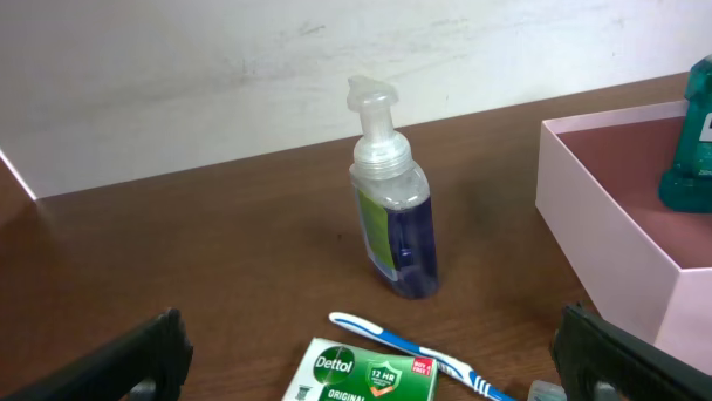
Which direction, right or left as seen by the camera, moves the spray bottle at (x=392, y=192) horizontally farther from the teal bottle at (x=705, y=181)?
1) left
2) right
1)
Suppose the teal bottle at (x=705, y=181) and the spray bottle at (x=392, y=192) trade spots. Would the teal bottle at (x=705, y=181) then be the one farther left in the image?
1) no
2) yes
2)
